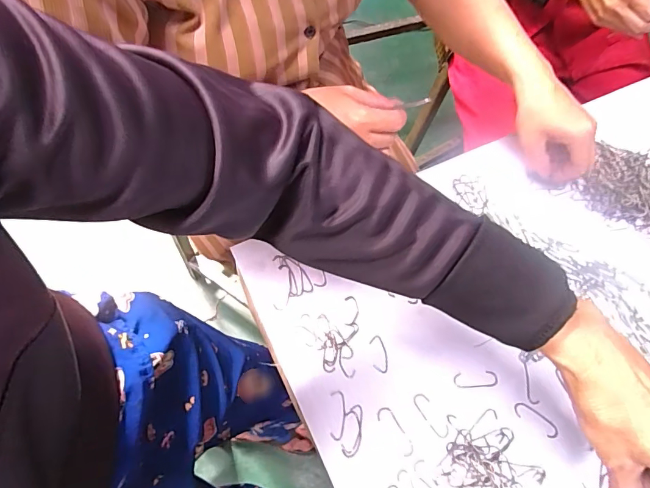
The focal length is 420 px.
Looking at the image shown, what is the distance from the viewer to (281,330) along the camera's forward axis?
41.9 cm

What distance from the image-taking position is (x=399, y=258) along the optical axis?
10.13 inches

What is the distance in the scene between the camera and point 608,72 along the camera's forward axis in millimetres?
787

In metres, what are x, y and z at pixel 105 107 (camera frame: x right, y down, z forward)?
(-0.086, -0.053, 0.165)

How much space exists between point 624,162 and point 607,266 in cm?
14.4

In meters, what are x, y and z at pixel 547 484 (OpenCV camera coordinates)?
(0.196, 0.211, 0.371)

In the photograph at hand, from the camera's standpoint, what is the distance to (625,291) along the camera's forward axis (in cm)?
46.2

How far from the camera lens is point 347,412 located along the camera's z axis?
1.273 feet

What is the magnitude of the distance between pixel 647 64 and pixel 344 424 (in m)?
0.858

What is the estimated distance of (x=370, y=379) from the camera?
40.3cm

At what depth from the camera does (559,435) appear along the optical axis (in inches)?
15.41

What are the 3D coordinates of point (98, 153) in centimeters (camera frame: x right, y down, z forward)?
(-8.9, -3.6, 16.6)

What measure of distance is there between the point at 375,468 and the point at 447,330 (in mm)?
147

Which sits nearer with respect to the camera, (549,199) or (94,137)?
(94,137)

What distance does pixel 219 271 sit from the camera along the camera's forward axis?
1.192 meters

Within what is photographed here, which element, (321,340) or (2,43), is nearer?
(2,43)

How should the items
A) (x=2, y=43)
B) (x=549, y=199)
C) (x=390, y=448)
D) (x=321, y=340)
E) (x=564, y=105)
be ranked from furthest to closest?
(x=549, y=199) → (x=564, y=105) → (x=321, y=340) → (x=390, y=448) → (x=2, y=43)

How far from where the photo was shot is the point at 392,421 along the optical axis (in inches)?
15.26

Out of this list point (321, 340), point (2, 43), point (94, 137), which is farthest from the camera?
point (321, 340)

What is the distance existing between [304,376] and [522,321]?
22.0 cm

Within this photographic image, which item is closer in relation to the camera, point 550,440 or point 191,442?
point 550,440

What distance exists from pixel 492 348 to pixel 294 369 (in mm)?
198

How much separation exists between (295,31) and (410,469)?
42.1cm
